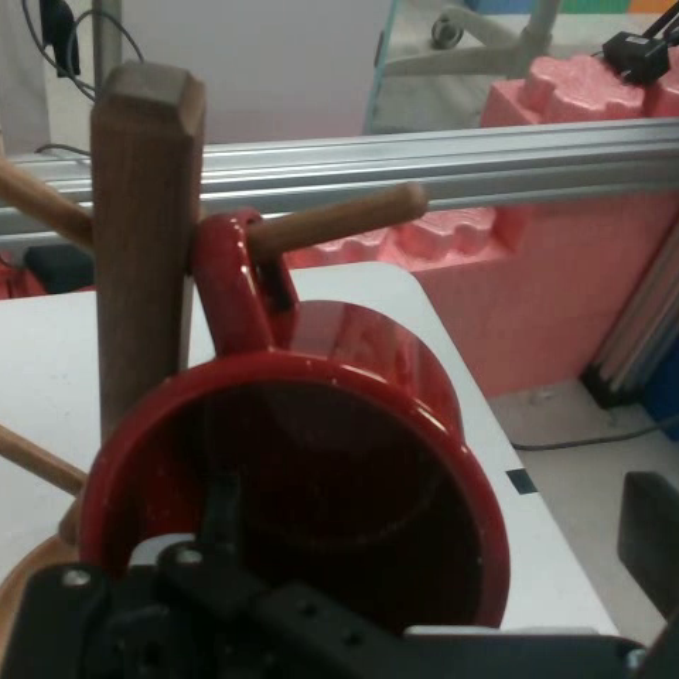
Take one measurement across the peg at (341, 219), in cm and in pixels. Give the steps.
Physical span ≈ 4.4 cm
Endpoints: (248, 245), (426, 196)
Span in the image = sqrt((426 - 248)^2 + (245 - 196)^2) = 185 px
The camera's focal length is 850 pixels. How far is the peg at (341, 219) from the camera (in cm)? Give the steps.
Distance from the camera = focal length * physical span / span in the image = 850 * 4.4 / 185 = 20.2 cm
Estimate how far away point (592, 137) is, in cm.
92.0
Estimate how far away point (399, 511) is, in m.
0.265
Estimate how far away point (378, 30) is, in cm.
100.3
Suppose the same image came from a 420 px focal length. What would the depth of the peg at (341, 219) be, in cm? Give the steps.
Distance from the camera = focal length * physical span / span in the image = 420 * 4.4 / 185 = 10.0 cm
